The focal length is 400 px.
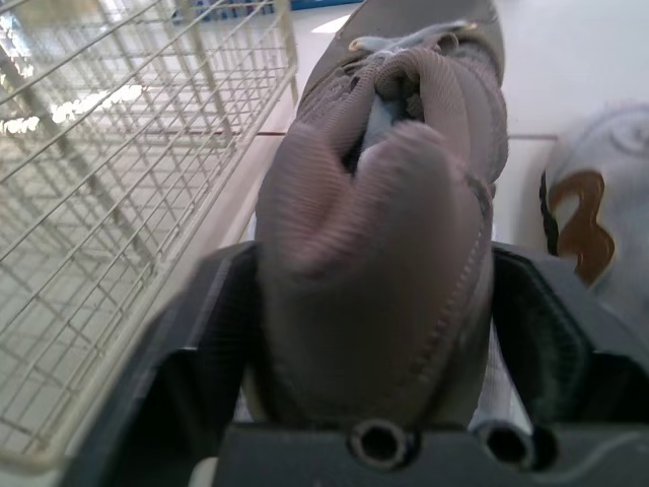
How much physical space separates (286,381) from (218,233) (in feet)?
0.436

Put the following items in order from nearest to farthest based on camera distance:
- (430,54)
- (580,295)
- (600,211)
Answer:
(580,295) → (430,54) → (600,211)

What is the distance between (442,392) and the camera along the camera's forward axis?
6.9 cm

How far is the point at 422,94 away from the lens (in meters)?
0.089

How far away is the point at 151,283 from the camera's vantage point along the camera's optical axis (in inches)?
6.03

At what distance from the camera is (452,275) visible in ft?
0.218

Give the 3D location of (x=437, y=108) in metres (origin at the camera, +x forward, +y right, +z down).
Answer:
(0.086, 0.025, -0.030)

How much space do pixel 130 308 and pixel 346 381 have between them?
113mm

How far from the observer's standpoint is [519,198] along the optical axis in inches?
6.90

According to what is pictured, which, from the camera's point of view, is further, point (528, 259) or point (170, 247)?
point (170, 247)

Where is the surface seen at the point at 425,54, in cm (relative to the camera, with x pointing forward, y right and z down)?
(9.1, 2.3, -4.4)

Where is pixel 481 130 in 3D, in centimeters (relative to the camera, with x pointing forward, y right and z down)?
(9.0, 3.6, -2.6)

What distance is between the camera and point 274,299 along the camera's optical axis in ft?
0.228

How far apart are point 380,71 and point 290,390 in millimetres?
74

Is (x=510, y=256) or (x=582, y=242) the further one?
(x=582, y=242)

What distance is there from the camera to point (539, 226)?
0.165 m

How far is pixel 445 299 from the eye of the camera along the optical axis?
6.6 centimetres

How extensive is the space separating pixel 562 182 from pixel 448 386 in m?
0.137

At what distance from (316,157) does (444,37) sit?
0.070 metres

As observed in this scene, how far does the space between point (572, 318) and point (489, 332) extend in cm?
1.9

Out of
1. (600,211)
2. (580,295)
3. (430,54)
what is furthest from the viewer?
(600,211)

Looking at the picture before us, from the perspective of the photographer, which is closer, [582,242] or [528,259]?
[528,259]

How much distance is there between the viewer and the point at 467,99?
89mm
